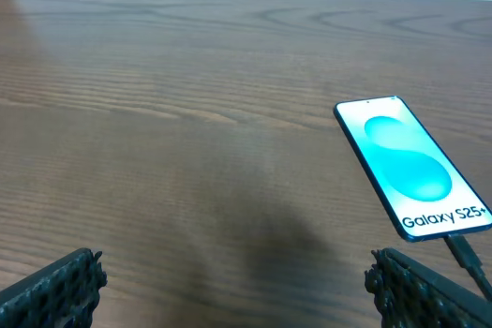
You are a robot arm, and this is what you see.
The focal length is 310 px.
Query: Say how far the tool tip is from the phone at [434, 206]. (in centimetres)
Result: about 21.5 cm
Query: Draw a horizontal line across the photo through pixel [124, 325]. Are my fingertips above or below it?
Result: above
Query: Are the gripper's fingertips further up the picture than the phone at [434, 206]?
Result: no
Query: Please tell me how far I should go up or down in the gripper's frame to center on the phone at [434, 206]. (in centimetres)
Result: 6.6 cm down
